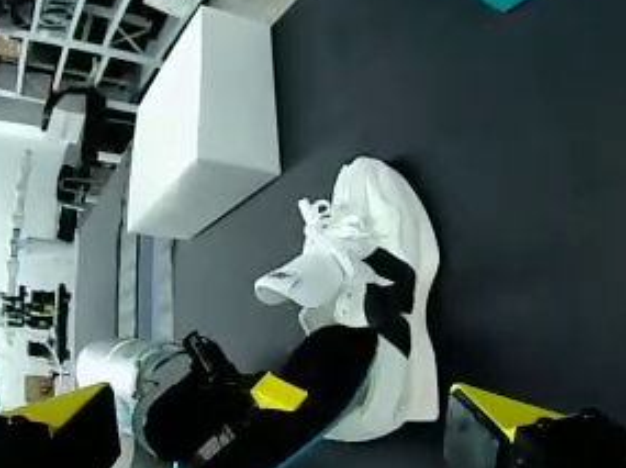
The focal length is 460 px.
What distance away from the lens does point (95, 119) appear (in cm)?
335.3

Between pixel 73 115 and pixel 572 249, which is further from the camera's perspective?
pixel 73 115

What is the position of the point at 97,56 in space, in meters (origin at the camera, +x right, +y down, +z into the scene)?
(-2.079, -1.738, 3.909)

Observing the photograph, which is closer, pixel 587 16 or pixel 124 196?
pixel 587 16

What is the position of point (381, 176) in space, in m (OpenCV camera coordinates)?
(0.071, -0.059, 0.472)

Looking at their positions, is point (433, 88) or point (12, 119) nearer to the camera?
point (433, 88)

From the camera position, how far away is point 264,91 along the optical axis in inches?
28.92

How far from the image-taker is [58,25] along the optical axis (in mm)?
3283

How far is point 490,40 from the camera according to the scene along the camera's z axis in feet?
1.348

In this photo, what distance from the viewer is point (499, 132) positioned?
1.313ft

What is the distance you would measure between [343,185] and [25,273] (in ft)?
13.103

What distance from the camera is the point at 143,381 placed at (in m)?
0.420

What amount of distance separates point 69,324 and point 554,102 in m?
3.812

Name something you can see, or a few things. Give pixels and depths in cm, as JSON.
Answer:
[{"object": "shoe", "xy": [378, 260], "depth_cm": 43.6}, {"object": "held insole", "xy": [247, 464], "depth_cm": 29.2}]

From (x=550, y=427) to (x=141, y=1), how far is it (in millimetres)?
4455

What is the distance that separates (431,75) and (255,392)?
0.368m

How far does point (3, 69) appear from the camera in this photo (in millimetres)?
3984

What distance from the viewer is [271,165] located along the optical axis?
69.8cm
